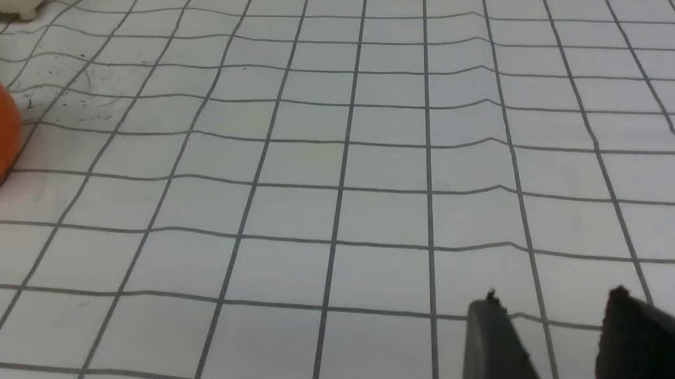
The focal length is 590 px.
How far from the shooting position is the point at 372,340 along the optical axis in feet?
0.823

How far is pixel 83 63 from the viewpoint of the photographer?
1.396ft

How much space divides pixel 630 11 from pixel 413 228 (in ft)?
0.941

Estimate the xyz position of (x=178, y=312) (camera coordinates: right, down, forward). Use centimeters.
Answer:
(-7.1, 5.6, 26.3)

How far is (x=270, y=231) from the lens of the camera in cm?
29.9

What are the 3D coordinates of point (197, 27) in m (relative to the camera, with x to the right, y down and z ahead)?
(-0.109, -0.126, 0.462)

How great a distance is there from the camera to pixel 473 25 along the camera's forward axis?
450mm

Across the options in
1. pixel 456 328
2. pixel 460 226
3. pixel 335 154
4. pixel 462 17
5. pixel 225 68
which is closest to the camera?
pixel 456 328

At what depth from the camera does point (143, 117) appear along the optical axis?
37.7 cm

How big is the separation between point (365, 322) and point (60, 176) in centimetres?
19.8

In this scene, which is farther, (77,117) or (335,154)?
(77,117)

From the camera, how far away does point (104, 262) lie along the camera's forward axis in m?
0.286

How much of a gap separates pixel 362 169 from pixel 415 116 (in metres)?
0.060

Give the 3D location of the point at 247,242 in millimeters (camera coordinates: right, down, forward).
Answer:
(-45, 27, 294)

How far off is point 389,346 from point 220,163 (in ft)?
0.495

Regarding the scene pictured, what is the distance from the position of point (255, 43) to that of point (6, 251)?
0.230 m

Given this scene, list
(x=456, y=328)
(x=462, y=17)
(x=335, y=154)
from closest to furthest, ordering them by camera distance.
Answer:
(x=456, y=328) < (x=335, y=154) < (x=462, y=17)

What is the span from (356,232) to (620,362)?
198 millimetres

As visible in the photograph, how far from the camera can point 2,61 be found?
1.431ft

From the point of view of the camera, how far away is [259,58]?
425 mm

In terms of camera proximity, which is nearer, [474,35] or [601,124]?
[601,124]

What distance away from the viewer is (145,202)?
1.040ft

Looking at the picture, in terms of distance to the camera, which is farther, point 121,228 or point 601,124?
point 601,124
